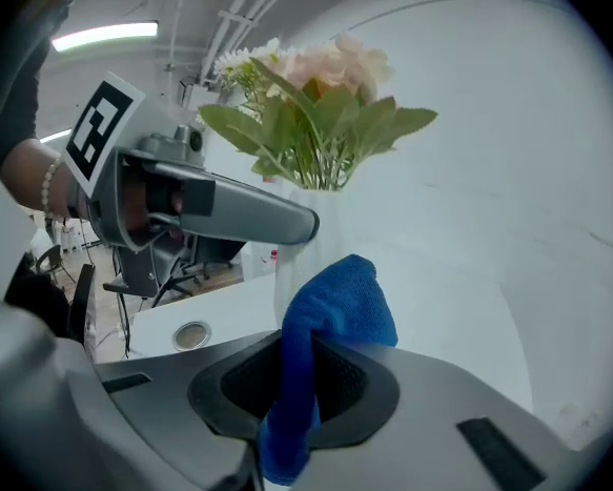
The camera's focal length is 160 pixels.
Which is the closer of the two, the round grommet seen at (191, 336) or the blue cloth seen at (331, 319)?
the blue cloth

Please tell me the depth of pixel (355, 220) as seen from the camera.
85.4 cm

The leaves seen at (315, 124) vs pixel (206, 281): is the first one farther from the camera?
no

